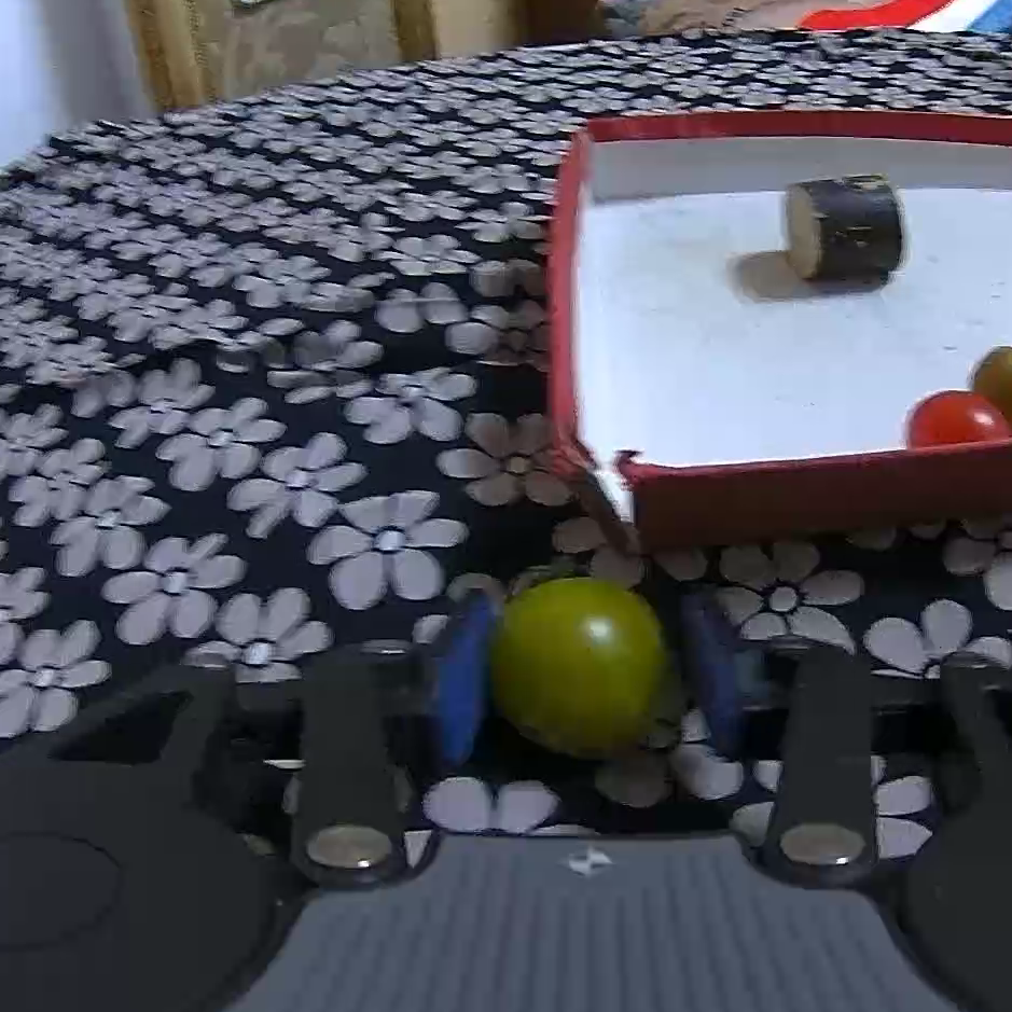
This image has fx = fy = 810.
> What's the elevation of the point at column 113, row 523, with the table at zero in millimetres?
approximately 0 millimetres
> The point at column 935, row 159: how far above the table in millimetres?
approximately 20 millimetres
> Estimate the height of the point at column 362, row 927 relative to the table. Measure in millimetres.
approximately 84 millimetres
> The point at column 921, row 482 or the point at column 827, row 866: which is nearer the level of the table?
the point at column 921, row 482
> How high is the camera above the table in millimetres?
approximately 144 millimetres
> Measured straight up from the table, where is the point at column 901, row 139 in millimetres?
approximately 29 millimetres
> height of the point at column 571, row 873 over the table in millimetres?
approximately 81 millimetres
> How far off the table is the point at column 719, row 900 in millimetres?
approximately 82 millimetres
